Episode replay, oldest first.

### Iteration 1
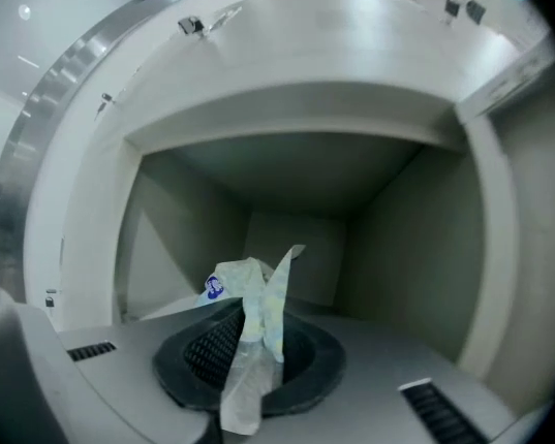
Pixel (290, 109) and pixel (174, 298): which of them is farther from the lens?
Pixel (174, 298).


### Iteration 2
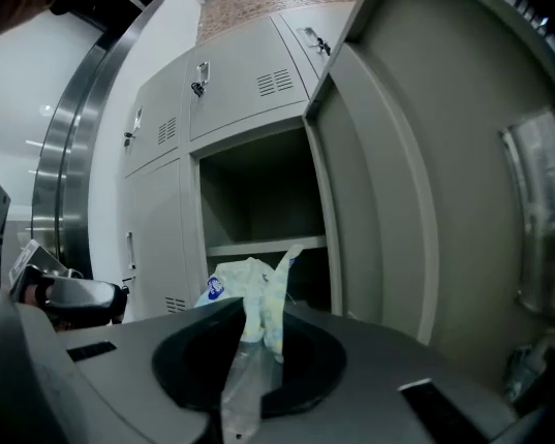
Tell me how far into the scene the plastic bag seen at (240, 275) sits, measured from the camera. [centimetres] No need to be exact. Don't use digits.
Thirteen centimetres.


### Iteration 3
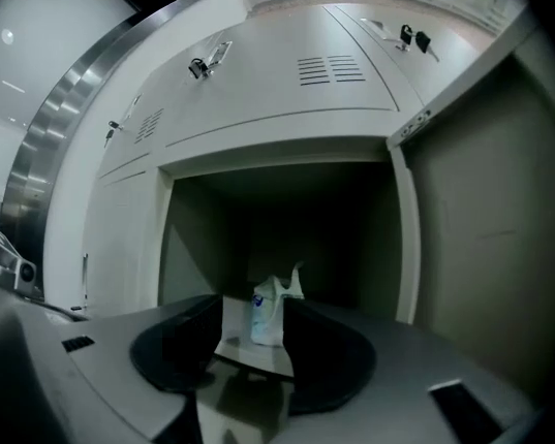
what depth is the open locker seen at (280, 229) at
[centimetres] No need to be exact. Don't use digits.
Fifty-four centimetres.

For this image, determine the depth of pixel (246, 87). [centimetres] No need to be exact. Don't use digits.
Fifteen centimetres.

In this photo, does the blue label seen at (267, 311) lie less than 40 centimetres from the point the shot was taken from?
Yes.

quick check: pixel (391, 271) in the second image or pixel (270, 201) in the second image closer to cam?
Pixel (391, 271) in the second image.

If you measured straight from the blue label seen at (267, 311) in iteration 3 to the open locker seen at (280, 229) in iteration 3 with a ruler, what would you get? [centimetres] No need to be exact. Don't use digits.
Thirty-three centimetres.

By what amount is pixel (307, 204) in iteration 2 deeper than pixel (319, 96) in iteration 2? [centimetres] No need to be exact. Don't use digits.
Forty-six centimetres.

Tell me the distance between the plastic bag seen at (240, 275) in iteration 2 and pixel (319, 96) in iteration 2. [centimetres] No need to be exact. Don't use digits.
Twenty-six centimetres.

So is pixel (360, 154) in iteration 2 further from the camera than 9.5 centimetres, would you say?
Yes.

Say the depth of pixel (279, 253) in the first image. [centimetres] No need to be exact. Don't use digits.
Forty-six centimetres.

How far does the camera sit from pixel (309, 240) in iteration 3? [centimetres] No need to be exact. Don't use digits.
Fifty-one centimetres.

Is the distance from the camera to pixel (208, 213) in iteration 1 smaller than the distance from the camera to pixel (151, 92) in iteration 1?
No.

